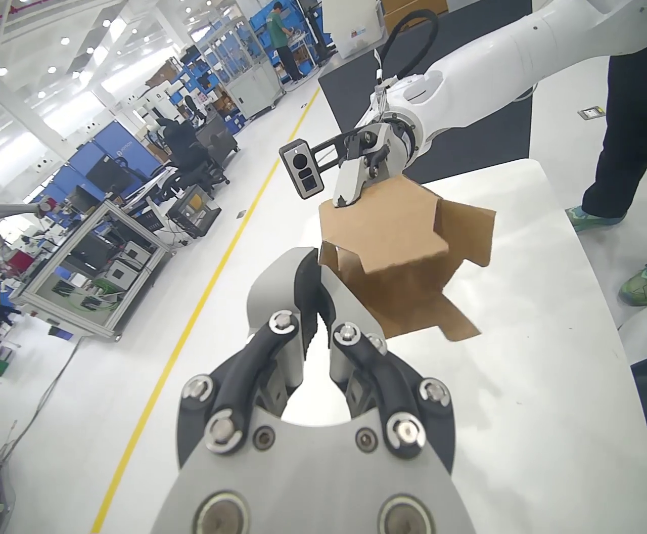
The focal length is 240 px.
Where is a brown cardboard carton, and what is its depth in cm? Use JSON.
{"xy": [396, 247], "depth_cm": 13.5}
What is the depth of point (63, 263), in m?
2.441
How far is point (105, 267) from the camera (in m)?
2.579
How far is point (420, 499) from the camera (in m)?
0.051
